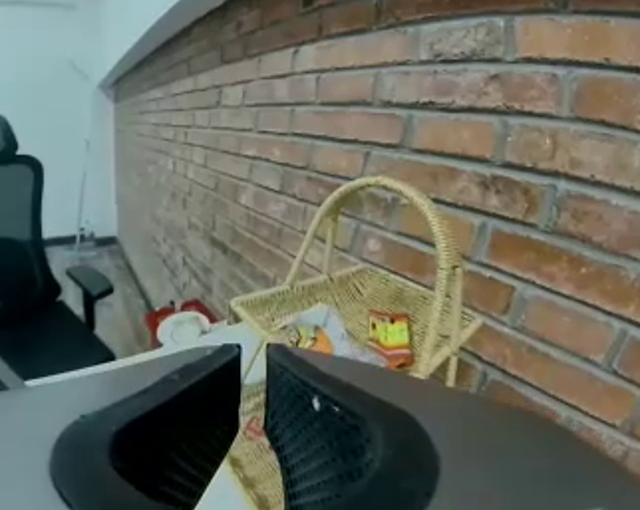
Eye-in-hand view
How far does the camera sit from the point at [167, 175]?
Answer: 41.5 inches
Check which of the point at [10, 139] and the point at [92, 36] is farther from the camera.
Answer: The point at [92, 36]
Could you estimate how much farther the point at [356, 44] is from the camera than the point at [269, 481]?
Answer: 3.6 inches
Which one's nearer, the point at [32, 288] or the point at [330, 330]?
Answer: The point at [330, 330]
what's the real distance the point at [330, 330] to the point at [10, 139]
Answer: 45.7 inches
